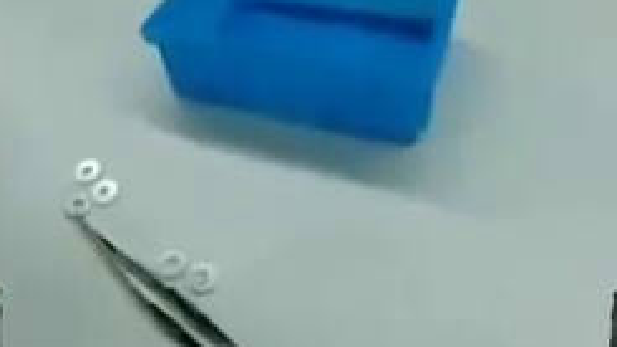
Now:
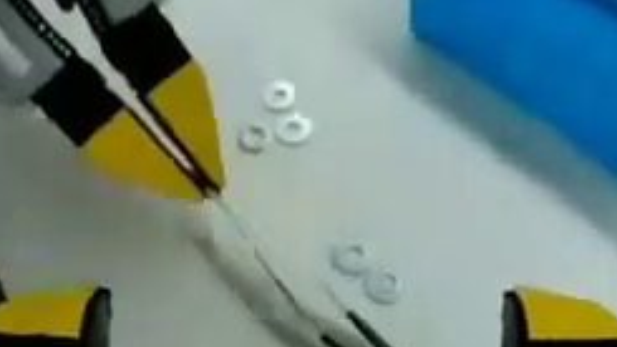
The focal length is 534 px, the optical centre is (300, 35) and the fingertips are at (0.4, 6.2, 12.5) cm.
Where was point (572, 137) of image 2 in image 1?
[323, 124]
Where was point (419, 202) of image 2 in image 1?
[212, 212]
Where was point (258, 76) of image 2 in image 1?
[67, 162]
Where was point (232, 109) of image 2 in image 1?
[54, 192]
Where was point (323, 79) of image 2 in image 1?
[118, 148]
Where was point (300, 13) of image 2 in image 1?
[88, 106]
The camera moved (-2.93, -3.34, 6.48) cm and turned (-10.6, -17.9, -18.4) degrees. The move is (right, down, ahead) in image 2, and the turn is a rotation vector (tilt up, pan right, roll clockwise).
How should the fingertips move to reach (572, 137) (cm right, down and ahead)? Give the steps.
Same point in image 1: (323, 124)
Lens distortion: too large to triangulate
Depth by eye ≈ 21.4 cm
Right of the camera ≈ 12.2 cm
Down from the camera ≈ 4.5 cm
From the fingertips = (right, down, depth) - fingertips = (12.2, 4.5, 21.4) - (0.4, 6.2, 12.5) = (11.8, -1.7, 8.9) cm
Between the fingers? no
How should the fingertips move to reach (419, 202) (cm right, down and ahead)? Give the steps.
Same point in image 1: (212, 212)
Lens distortion: small
Without the rotation = (212, 212) rotated by (10.6, 17.9, 18.4) degrees = (345, 98)
Shift in y = 98 - 202 = -104 px
Pixels from centre = 98 - 35 = 63 px
Depth = (focal length * move down - pixels from centre * move ahead) / shift = (534 * (-3.34) - 63 * 6.48) / (-104) = (-1783.56 - 408.24) / (-104) = -2191.8 / (-104) = 21.1 cm
Right of the camera ≈ 4.9 cm
Down from the camera ≈ 7.0 cm
From the fingertips = (right, down, depth) - fingertips = (4.9, 7.0, 21.1) - (0.4, 6.2, 12.5) = (4.5, 0.8, 8.6) cm
Between the fingers? no
